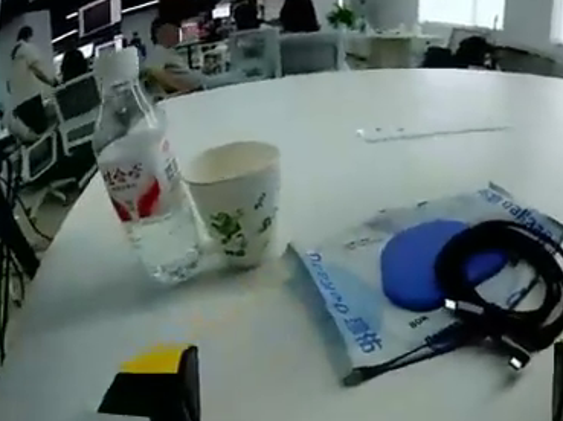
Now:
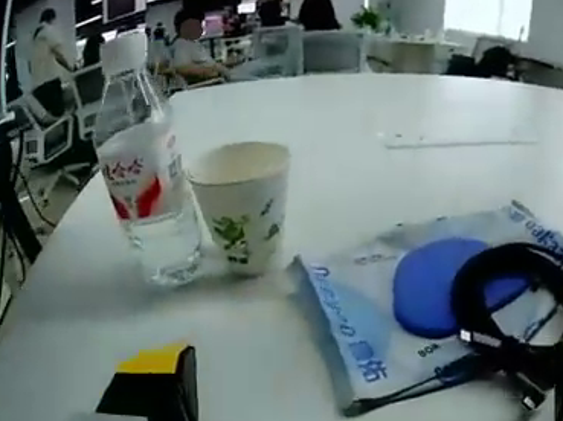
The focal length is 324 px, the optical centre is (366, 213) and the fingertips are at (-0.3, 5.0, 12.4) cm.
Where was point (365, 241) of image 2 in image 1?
[352, 227]
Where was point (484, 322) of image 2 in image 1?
[468, 293]
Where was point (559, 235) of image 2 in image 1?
[536, 213]
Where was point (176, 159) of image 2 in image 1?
[171, 162]
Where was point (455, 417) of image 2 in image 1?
[448, 382]
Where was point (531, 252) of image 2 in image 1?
[510, 229]
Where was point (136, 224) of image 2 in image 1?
[138, 225]
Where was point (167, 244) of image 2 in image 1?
[166, 243]
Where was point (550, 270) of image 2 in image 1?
[528, 246]
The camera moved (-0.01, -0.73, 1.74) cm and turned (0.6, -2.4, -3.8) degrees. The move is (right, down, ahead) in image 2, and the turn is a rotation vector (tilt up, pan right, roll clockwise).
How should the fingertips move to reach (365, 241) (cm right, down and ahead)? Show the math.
Match in image 1: (352, 227)
Lens distortion: small
Corrected for the turn = (352, 227) rotated by (-0.6, 2.4, 3.8) degrees = (365, 230)
Disparity in y = 230 - 241 = -11 px
Pixels from centre = 230 - 213 = 17 px
Depth = (focal length * move down - pixels from centre * move ahead) / disparity = (324 * (-0.73) - 17 * 1.74) / (-11) = (-236.52 - 29.58) / (-11) = -266.1 / (-11) = 24.2 cm
Right of the camera = (x - centre x) * depth / focal length = (365 - 366) * 24.2 / 324 = -0.1 cm
Down from the camera = (y - centre y) * depth / focal length = (241 - 213) * 24.2 / 324 = 2.1 cm
Offset = (right, down, depth) - fingertips = (-0.1, 2.1, 24.2) - (-0.3, 5.0, 12.4) = (0.2, -2.9, 11.8) cm
If I closed now, would that point be between the fingertips? no
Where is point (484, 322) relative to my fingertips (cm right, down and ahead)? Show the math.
Match in image 1: (468, 293)
Lens distortion: too large to triangulate
Depth by eye ≈ 17.7 cm
Right of the camera ≈ 7.1 cm
Down from the camera ≈ 6.5 cm
Offset = (right, down, depth) - fingertips = (7.1, 6.5, 17.7) - (-0.3, 5.0, 12.4) = (7.4, 1.5, 5.3) cm
If I closed now, would that point be between the fingertips? no
